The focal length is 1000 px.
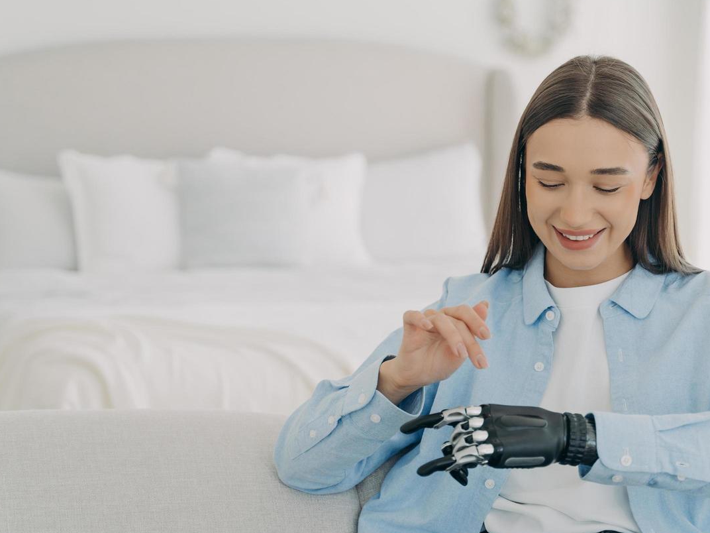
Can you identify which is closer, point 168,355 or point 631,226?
point 631,226

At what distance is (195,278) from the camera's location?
11.2 feet

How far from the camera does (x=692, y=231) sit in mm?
4448

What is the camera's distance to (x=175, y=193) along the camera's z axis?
393cm

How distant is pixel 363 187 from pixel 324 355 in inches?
73.3

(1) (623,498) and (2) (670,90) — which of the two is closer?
(1) (623,498)

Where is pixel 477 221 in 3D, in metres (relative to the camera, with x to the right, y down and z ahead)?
(0.52, -0.19, 4.24)

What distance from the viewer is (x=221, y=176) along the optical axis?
384 centimetres

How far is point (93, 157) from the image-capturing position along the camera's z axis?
4.00 metres

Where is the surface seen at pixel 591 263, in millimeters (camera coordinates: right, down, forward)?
(319, -4, 1331)

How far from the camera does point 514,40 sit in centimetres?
448

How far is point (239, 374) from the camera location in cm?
234

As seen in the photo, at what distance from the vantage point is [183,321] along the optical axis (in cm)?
259

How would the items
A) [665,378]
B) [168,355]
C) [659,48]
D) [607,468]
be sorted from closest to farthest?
[607,468] < [665,378] < [168,355] < [659,48]

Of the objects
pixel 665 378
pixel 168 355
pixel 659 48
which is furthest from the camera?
pixel 659 48

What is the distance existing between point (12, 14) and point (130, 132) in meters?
0.66

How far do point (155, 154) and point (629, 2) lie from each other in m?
2.26

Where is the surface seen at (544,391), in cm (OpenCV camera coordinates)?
(26, 17, 133)

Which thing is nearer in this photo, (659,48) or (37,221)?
(37,221)

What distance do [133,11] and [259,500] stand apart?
3.27 meters

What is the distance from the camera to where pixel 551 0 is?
450cm

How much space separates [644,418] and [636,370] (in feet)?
0.67

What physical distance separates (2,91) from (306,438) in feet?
10.5
